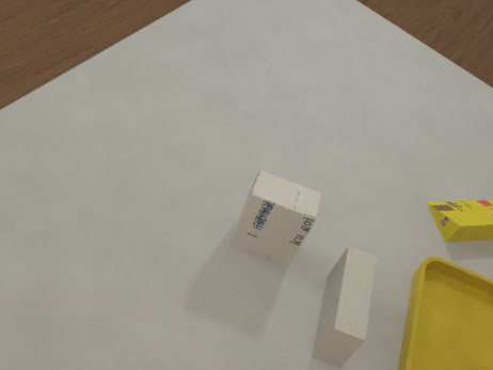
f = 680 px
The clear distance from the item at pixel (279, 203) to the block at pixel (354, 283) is 2 in.
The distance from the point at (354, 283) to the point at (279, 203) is 4 in.
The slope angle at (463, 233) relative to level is 90 deg.
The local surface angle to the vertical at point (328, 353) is 0 deg.
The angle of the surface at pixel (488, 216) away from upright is 60 deg.
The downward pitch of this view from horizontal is 48 deg.
